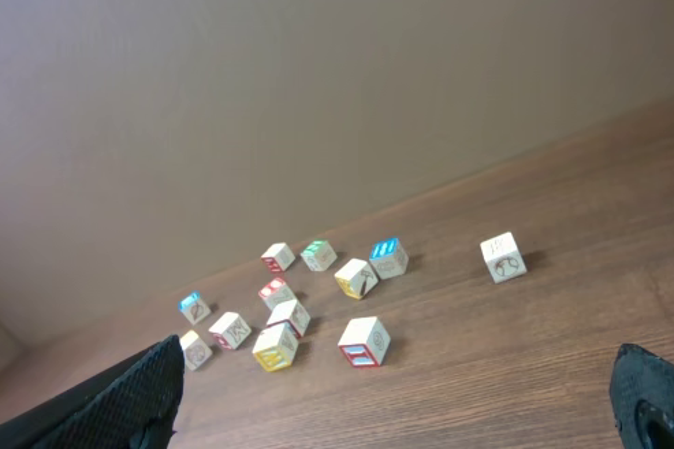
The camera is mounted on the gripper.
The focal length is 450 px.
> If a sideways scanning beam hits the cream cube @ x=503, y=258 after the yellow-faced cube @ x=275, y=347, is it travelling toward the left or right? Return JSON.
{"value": "right"}
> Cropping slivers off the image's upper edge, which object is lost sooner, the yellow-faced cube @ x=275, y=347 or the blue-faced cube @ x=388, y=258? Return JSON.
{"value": "the blue-faced cube"}
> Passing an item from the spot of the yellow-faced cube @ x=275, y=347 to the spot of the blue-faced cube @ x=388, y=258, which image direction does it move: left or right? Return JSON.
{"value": "right"}
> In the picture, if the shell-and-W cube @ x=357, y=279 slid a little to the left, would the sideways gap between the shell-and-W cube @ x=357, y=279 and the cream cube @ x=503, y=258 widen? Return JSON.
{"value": "yes"}
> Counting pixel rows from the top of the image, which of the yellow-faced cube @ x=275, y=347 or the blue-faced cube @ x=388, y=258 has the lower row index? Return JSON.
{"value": "the blue-faced cube"}
